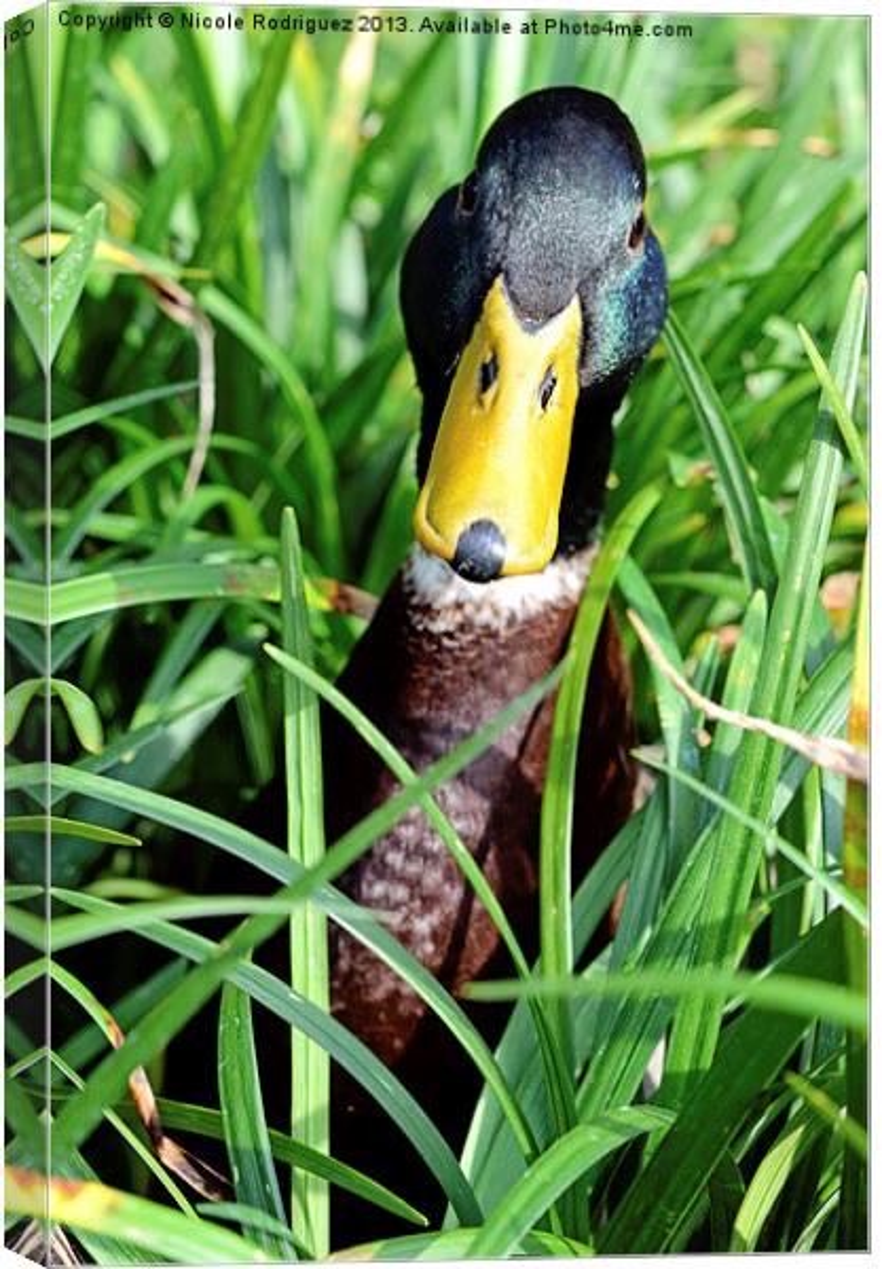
Tell me the distance between the camera and the green grass blade seen at <775, 707>. Answer: Around 20.3 in
